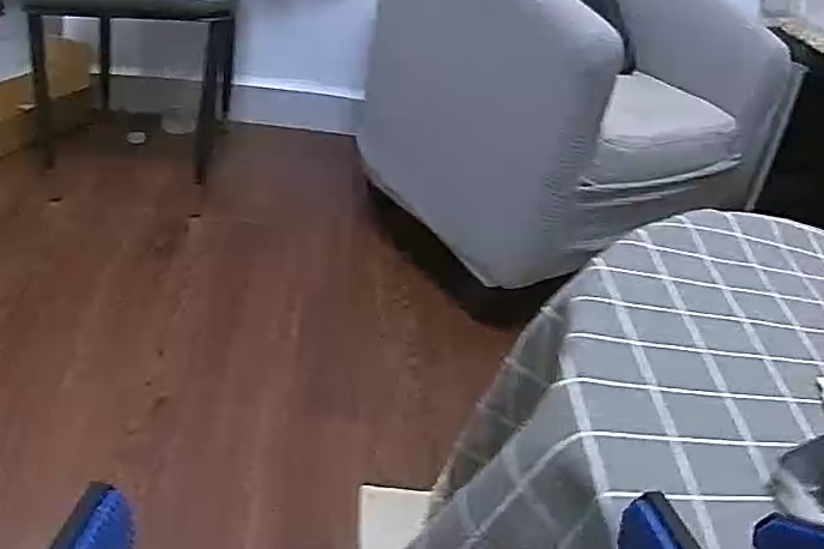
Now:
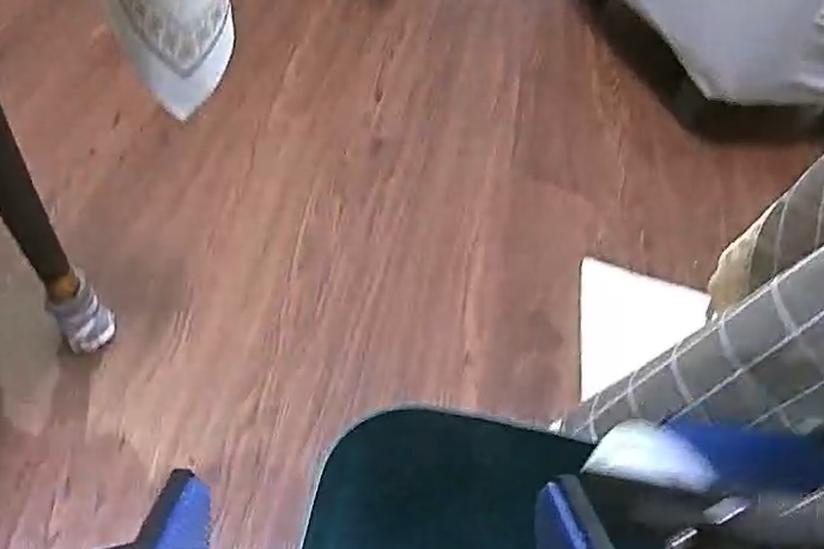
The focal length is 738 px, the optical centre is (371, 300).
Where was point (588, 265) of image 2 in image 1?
[366, 491]
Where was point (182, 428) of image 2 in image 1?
out of view
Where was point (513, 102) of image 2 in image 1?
[293, 333]
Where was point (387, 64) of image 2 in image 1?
[170, 316]
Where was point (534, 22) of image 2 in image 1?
[320, 239]
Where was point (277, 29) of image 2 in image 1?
[69, 294]
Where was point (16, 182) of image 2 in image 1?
out of view
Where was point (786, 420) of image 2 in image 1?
out of view
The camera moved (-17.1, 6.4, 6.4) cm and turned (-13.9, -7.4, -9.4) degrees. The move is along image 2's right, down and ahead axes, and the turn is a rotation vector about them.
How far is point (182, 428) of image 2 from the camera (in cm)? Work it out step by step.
Match in image 1: out of view, so can't triangulate
Depth ≈ 64.2 cm
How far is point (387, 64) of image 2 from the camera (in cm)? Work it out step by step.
Match in image 1: (170, 316)
Lens distortion: too large to triangulate
Depth ≈ 105.7 cm
